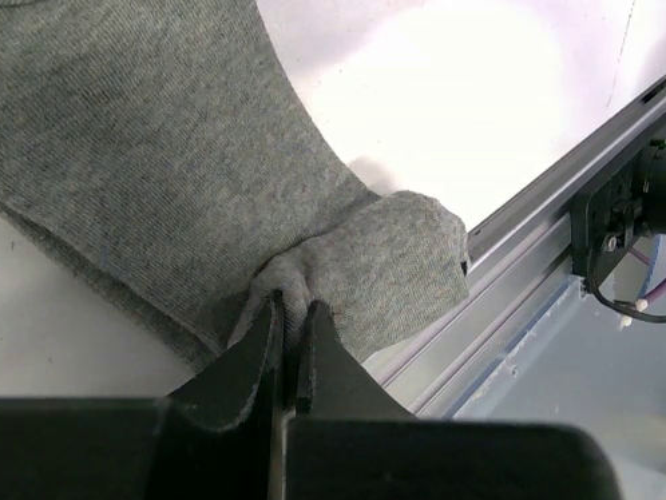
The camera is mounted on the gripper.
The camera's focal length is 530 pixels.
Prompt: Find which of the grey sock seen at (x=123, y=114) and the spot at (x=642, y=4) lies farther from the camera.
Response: The spot at (x=642, y=4)

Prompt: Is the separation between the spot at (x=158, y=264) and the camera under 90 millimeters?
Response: Nope

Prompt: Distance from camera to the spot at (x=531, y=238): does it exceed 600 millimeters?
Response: Nope

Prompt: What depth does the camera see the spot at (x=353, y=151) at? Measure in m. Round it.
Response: About 0.19 meters

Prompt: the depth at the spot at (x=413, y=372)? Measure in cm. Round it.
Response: About 23 centimeters

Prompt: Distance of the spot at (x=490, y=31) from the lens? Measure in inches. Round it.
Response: About 9 inches

